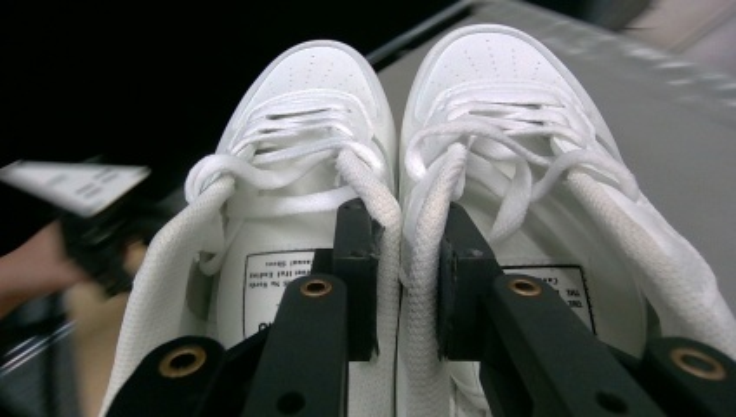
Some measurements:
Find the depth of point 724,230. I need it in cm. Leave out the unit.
36.6

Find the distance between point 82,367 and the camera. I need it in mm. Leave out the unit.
452

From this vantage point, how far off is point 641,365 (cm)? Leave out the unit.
5.7

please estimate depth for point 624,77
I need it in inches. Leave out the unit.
19.8

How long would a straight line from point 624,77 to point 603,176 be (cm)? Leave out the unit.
51.2

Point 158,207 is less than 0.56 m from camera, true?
yes

